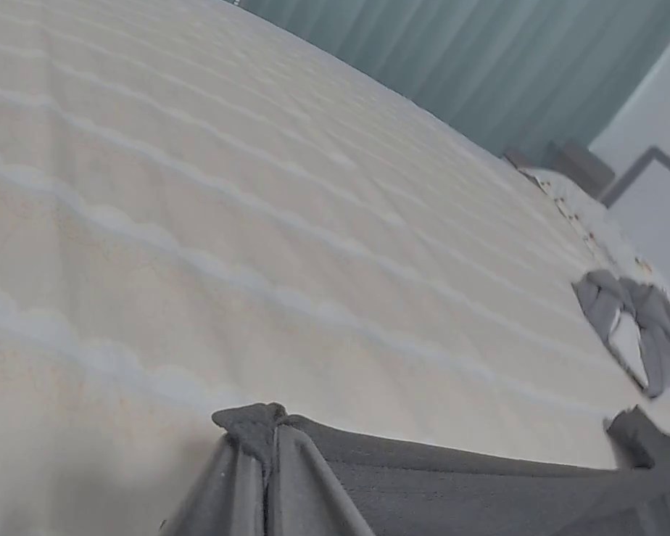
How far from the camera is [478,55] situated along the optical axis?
1338 mm

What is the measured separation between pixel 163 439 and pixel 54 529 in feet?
0.165

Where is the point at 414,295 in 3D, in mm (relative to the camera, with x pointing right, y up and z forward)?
(63, -22, 302)

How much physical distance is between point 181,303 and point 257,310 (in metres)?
0.042

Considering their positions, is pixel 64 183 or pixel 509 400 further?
pixel 509 400

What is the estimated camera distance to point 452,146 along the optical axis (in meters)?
0.918

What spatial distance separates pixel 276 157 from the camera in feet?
1.102

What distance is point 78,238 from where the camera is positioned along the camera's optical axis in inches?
6.19

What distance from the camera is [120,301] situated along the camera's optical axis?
0.497 feet

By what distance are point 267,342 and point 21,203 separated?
0.481 ft

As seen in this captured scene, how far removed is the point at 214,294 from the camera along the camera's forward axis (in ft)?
0.616

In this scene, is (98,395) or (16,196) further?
(16,196)

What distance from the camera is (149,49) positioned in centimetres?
36.8

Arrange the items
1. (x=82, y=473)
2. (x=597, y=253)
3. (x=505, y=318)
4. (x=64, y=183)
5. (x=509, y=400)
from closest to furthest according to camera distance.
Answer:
(x=82, y=473)
(x=64, y=183)
(x=509, y=400)
(x=505, y=318)
(x=597, y=253)

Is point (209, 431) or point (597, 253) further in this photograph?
point (597, 253)

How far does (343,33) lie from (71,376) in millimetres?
1440

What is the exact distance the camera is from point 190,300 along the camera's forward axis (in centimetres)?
17.6

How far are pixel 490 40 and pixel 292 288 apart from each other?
5.033 feet

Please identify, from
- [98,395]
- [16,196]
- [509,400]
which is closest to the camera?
[98,395]

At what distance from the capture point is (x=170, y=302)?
168 mm

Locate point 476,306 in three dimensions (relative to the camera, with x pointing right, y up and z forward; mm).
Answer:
(134, -37, 353)

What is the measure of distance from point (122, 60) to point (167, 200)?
0.227m

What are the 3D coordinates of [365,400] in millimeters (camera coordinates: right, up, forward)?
(17, -71, 200)
